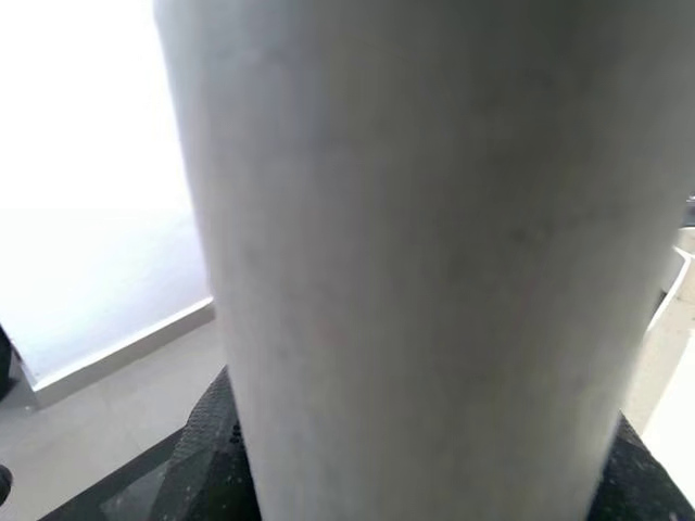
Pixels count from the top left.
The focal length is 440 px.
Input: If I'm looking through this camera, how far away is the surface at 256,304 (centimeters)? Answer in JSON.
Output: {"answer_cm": 5.9}
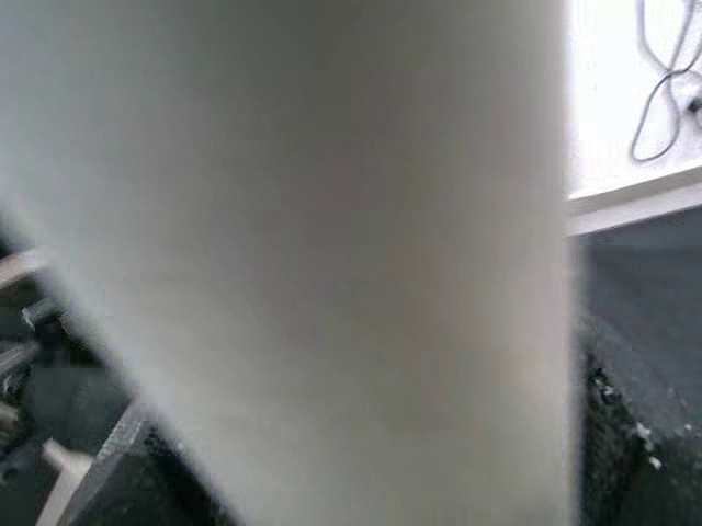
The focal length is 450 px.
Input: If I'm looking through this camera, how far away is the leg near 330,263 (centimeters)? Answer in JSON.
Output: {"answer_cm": 4.7}
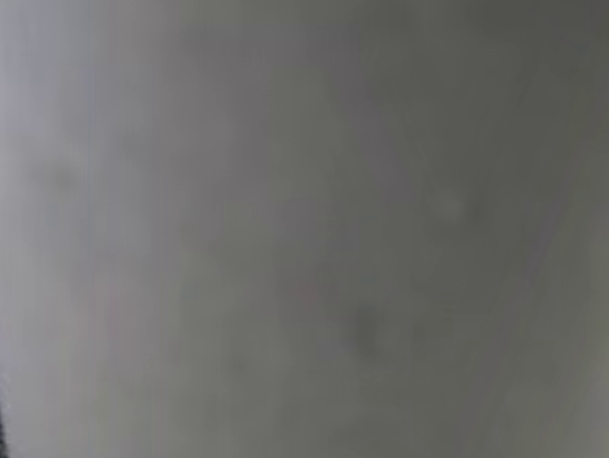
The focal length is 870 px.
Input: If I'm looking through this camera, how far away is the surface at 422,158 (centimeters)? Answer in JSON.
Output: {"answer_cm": 4.5}
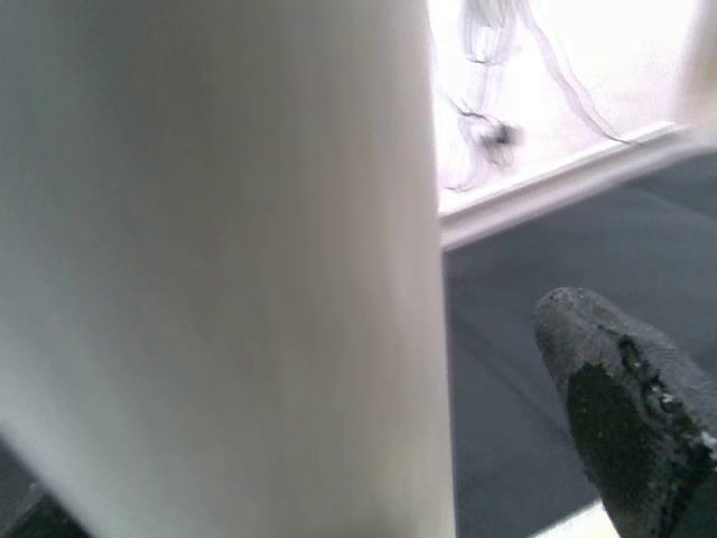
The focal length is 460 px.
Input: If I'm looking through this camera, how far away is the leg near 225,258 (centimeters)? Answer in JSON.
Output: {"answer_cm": 4.2}
